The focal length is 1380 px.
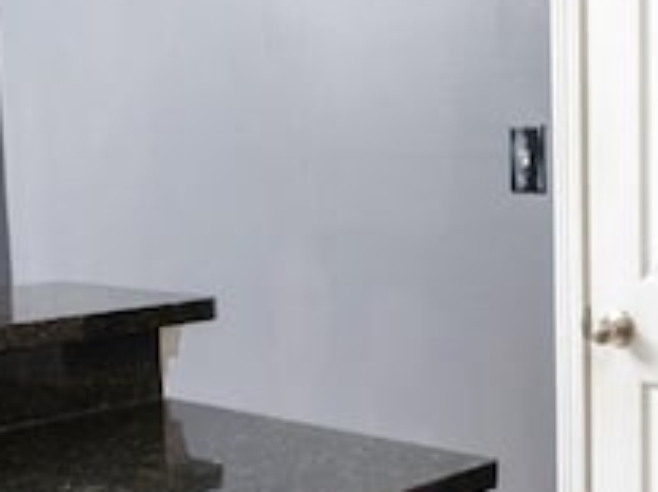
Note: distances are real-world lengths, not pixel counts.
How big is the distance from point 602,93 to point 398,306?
2.08ft

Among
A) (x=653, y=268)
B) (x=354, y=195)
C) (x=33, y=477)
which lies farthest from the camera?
(x=354, y=195)

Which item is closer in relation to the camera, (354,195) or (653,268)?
(653,268)

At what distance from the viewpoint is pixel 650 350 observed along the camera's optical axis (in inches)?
90.7

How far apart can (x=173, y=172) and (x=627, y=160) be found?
4.05 ft

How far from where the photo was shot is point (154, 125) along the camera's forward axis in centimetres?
325

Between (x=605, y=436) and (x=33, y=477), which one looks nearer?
(x=33, y=477)

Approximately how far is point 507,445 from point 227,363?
811 millimetres

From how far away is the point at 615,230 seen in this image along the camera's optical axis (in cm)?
234

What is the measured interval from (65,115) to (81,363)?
1852 millimetres

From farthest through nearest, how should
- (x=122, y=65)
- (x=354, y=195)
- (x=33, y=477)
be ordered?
(x=122, y=65), (x=354, y=195), (x=33, y=477)

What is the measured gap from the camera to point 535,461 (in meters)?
2.52

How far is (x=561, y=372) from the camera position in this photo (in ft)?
7.96

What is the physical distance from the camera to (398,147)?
267 cm

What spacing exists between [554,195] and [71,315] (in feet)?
3.32

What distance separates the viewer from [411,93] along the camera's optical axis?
264 cm

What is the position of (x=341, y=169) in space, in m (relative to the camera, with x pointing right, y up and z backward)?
(0.03, 0.15, -2.79)

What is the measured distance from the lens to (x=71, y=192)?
3524mm

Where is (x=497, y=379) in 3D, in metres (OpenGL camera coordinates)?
(0.31, -0.25, -2.56)

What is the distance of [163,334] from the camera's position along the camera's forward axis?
1812 mm

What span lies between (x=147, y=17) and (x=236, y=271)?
2.02 ft

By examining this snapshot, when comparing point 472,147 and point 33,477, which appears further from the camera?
point 472,147

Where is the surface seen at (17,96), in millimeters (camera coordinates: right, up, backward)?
(-755, 368, -3652)
